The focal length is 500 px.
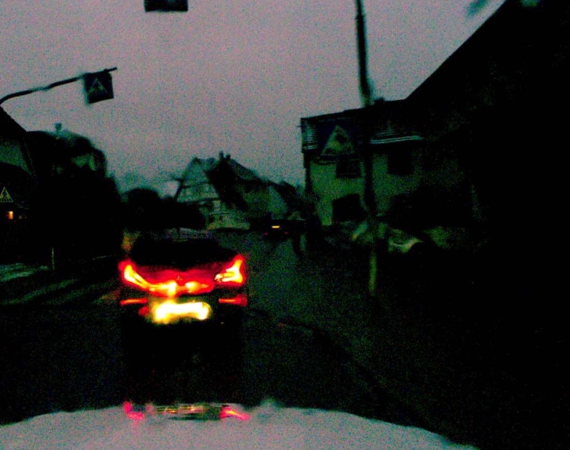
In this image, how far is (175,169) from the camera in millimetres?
6183

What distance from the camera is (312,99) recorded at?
9.21m

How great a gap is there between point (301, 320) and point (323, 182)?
27.4 metres

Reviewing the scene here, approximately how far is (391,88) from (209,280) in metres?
5.02

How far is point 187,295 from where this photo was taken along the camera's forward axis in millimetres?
6225

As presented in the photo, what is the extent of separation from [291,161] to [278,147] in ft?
1.19

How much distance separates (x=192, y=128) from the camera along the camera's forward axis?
6289mm

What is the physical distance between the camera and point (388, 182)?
112ft

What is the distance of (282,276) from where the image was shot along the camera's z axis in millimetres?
13310

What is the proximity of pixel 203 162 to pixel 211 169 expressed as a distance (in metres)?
1.62

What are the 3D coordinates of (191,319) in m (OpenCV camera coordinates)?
(-1.16, 1.16, 6.18)

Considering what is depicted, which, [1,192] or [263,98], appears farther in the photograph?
[1,192]

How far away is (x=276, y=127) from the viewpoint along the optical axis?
30.4 feet

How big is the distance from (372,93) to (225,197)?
63533mm

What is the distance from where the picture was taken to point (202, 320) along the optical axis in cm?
620

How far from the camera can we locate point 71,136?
51837 millimetres

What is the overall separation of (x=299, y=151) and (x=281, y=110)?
2.66 ft

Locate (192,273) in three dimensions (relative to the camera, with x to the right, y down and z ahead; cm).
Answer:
(-117, 61, 630)

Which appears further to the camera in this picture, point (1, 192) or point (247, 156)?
point (1, 192)

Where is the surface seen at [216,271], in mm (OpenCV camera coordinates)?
(-877, 592, 6408)
